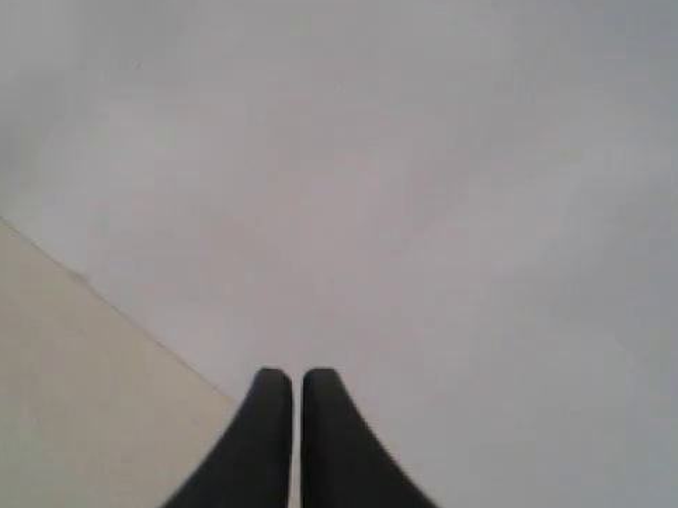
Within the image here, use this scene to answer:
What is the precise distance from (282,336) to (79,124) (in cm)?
27.9

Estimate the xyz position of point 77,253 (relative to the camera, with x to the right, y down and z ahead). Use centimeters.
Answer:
(-26.6, -0.1, 69.6)

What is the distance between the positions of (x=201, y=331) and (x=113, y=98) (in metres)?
0.242

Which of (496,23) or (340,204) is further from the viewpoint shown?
(340,204)

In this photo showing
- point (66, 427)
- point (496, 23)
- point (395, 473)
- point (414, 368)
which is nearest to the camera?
point (395, 473)

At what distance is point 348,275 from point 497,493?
0.840 ft

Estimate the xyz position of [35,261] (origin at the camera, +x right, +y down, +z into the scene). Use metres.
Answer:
(-0.309, 0.008, 0.697)

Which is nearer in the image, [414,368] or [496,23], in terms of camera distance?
[496,23]

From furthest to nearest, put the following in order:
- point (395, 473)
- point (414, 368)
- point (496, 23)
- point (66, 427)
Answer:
point (414, 368), point (66, 427), point (496, 23), point (395, 473)

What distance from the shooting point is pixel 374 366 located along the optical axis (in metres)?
0.661

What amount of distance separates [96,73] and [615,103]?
439 millimetres

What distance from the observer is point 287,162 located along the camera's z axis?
60.5cm

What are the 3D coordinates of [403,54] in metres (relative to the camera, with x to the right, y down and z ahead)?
(0.051, -0.159, 0.548)

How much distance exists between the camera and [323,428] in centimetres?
9.6

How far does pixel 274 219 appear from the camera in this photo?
0.628 m

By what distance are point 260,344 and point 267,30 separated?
0.981 ft

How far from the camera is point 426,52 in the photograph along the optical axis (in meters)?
0.543

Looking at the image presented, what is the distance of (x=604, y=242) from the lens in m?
0.564

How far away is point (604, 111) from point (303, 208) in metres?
0.255

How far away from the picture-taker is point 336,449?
90 mm

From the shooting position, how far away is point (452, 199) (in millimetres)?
582

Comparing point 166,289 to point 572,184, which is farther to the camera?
point 166,289

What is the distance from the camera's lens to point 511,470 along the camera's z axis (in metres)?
0.665
